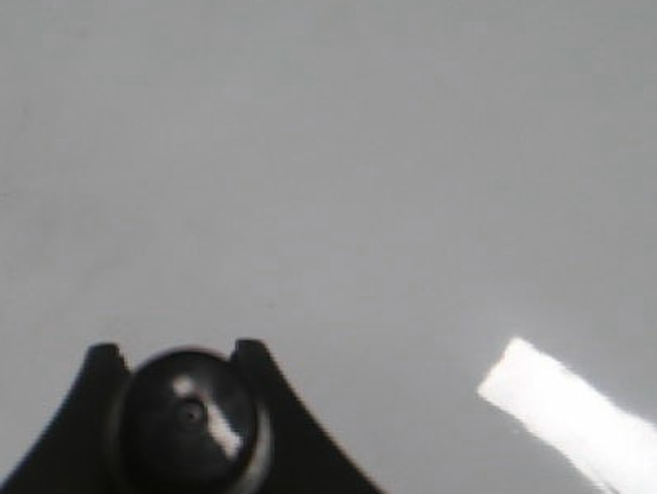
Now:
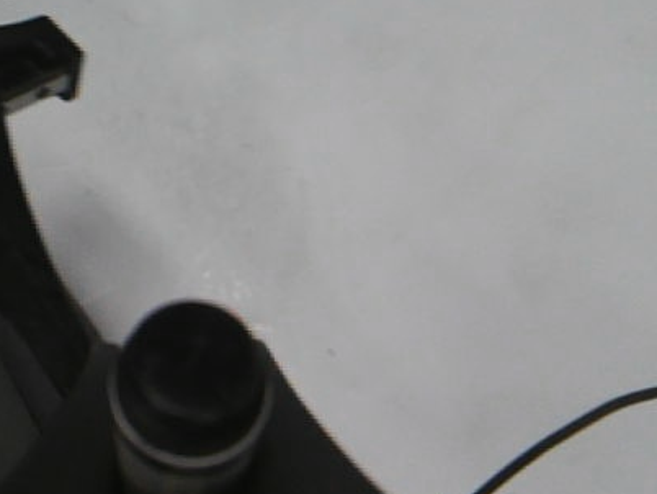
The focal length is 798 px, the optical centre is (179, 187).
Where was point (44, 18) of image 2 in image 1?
moved
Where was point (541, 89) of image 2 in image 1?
[121, 241]
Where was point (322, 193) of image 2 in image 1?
out of view
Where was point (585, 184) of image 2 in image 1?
[138, 324]
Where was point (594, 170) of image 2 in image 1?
[146, 314]
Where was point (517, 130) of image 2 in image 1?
[97, 272]
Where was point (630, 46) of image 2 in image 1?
[189, 217]
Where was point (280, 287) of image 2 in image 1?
out of view
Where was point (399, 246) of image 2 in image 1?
out of view
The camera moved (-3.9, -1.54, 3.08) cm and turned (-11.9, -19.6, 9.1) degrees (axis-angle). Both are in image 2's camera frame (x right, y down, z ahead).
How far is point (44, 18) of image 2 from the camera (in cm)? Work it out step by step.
In image 1: it moved, so can't triangulate
Estimated depth ≈ 23.0 cm
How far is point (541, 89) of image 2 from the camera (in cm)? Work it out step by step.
In image 1: (121, 241)
Lens distortion: small
With the camera's turn undone = (121, 241) rotated by (11.9, 19.6, -9.1) degrees = (396, 59)
Disparity in x = 396 − 541 = -145 px
Pixels from centre = 396 − 179 = 217 px
Depth = (focal length × move right − pixels from centre × move ahead) / disparity = (798 × (-3.9) − 217 × 3.08) / (-145) = (-3112.2 − 668.36) / (-145) = -3780.56 / (-145) = 26.1 cm
